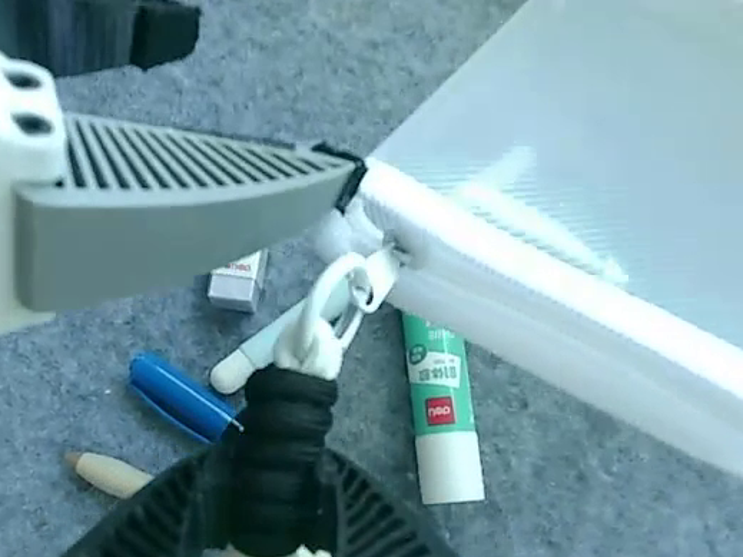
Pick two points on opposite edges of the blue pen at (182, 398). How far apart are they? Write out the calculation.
Real span ≈ 1.5 cm
Endpoints: (169, 418), (195, 382)
Apparent span = √((195 - 169)² + (418 - 382)²) = 44 px
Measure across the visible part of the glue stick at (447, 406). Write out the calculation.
Real span ≈ 1.8 cm
Endpoints: (412, 410), (471, 404)
Apparent span = √((471 - 412)² + (410 - 404)²) = 59 px
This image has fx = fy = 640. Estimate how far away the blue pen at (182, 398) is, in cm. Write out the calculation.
Depth = focal length · real span / apparent span = 640 · 1.5 / 44 = 21.8 cm
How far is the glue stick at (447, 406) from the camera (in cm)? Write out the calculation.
Depth = focal length · real span / apparent span = 640 · 1.8 / 59 = 19.5 cm
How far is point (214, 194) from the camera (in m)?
0.102
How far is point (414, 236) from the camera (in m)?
0.144
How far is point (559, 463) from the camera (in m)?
0.214
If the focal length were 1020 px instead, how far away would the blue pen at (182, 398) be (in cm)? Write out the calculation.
Depth = focal length · real span / apparent span = 1020 · 1.5 / 44 = 34.8 cm
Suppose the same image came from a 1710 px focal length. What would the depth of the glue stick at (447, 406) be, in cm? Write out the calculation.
Depth = focal length · real span / apparent span = 1710 · 1.8 / 59 = 52.2 cm
